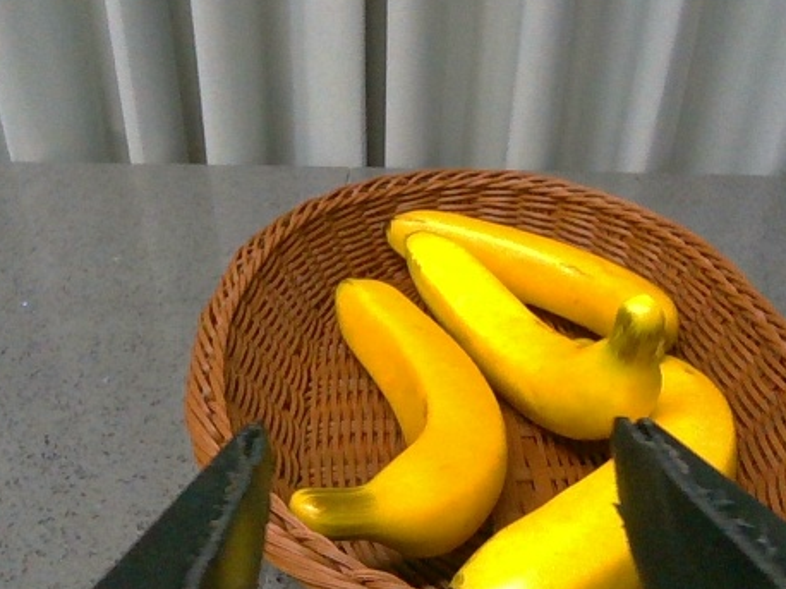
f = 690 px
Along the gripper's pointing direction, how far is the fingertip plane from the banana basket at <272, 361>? 19.6 cm
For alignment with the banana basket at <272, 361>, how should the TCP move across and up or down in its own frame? left 5.3 cm, then down 12.9 cm
